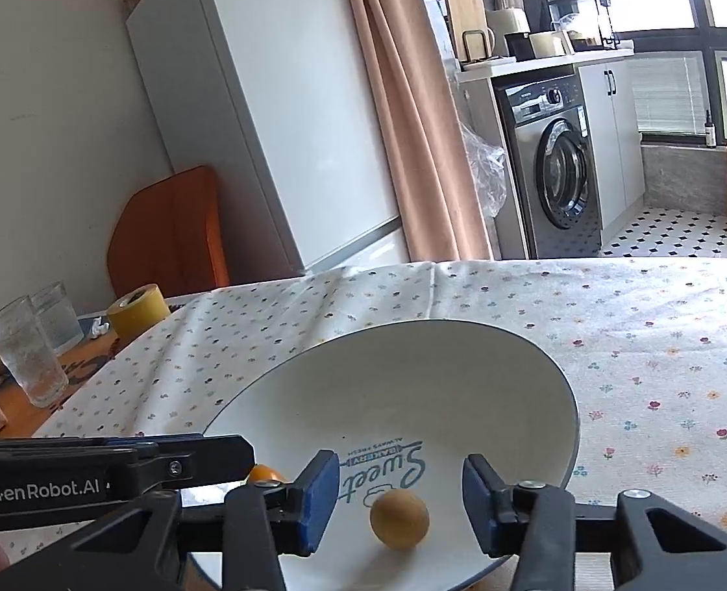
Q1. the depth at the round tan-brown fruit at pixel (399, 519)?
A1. Roughly 18.6 centimetres.

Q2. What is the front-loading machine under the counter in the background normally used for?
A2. It is normally used for washing clothes.

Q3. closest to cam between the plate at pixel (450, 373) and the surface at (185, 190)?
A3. The plate at pixel (450, 373).

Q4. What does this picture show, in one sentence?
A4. It shows a robotic gripper reaching over a white dish holding a round tan-brown item on a cloth-covered table in a home.

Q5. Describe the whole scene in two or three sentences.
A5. A black gripper with two jaws is held over a large white dish with blue lettering, which has a round tan-brown item in it and an orange item partly hidden by the gripper. The dish is on a table covered with a white cloth patterned with small colored prints, with glasses and a roll of yellow tape off to the left. Behind the table are an orange-brown chair, a tall pale cabinet, a pinkish curtain and a front-loading washing machine under a counter.

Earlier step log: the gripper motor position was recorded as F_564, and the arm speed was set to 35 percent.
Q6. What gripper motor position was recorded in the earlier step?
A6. The recorded gripper motor position was F_564.

